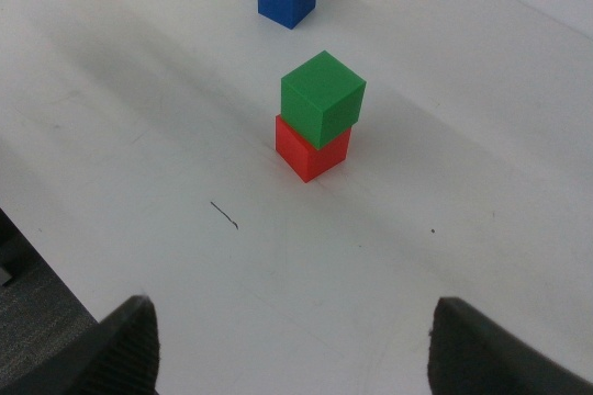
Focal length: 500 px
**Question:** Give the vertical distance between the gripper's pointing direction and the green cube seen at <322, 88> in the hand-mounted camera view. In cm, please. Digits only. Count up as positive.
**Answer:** 1.4

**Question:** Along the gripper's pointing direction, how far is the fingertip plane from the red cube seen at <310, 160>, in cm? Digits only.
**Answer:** 33.1

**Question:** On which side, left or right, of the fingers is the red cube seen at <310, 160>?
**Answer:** right

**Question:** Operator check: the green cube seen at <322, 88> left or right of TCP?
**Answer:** right

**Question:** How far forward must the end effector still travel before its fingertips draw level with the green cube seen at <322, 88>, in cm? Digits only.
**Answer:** 30.8

